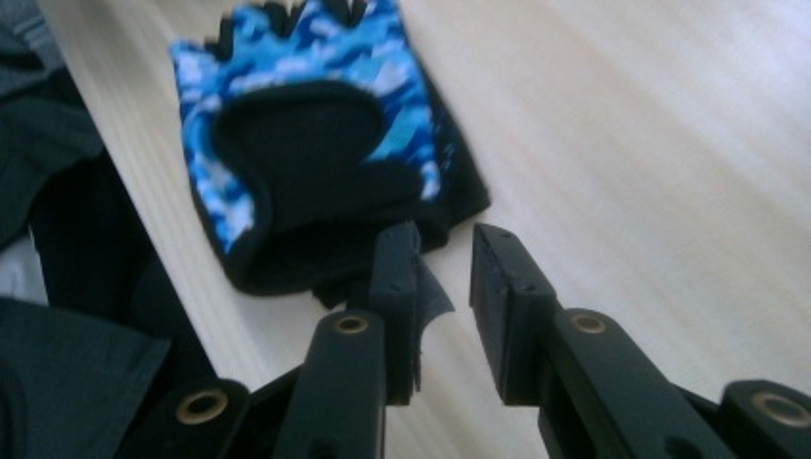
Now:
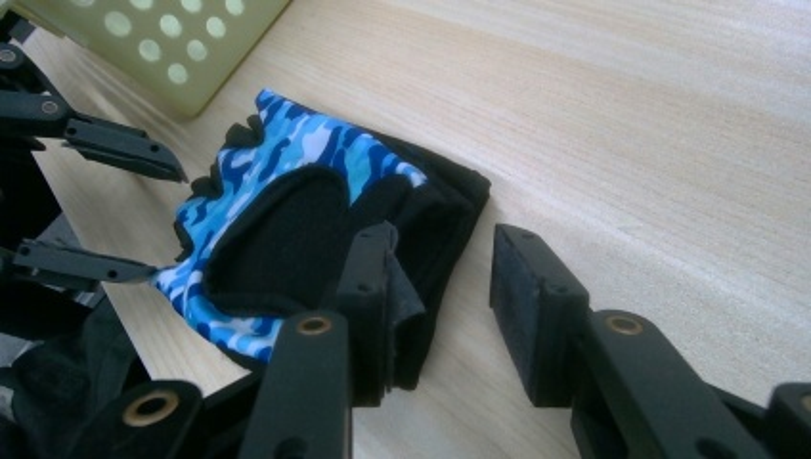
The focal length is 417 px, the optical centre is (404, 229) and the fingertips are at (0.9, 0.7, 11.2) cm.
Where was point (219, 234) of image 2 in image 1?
[259, 78]
